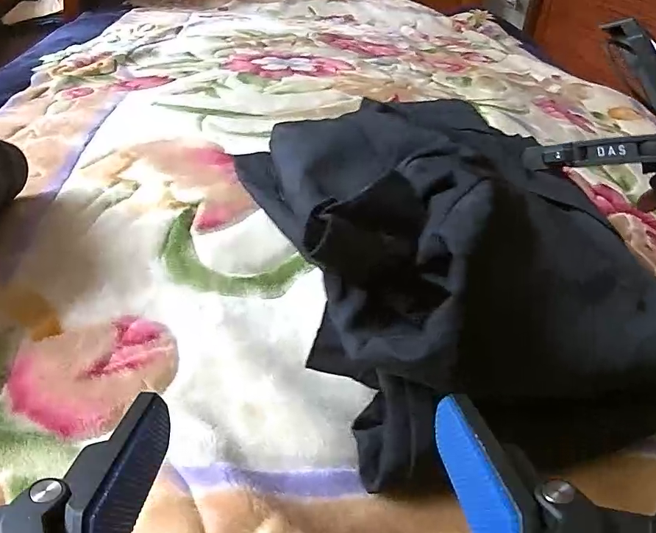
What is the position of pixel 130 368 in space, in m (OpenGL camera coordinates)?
(-0.084, -0.043, -0.178)

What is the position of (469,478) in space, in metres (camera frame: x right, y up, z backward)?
(0.031, -0.045, -0.088)

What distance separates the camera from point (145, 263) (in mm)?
240

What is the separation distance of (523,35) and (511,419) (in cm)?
166.2

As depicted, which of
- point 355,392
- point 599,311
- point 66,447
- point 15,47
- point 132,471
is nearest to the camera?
point 132,471

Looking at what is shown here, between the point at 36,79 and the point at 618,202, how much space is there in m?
0.75

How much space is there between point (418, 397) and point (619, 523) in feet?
0.28

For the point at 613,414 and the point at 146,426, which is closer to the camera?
the point at 146,426

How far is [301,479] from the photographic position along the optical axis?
0.488ft

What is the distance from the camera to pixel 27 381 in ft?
0.52

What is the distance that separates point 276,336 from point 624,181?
535 mm

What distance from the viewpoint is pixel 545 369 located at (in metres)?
0.15

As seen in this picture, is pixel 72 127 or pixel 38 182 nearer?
pixel 38 182

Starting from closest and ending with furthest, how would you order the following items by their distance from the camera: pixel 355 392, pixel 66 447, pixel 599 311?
pixel 66 447, pixel 599 311, pixel 355 392

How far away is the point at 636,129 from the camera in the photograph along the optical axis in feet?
2.27

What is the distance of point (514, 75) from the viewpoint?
0.87 meters

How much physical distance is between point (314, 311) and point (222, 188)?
0.14 m

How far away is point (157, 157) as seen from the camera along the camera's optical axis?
344 millimetres

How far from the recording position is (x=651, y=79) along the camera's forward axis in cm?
21.5

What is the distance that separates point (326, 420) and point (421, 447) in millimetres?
48

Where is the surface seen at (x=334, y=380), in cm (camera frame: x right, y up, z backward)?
(0.3, -5.0, -19.6)

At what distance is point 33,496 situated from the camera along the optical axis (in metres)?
0.06

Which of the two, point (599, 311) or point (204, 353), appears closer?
point (599, 311)
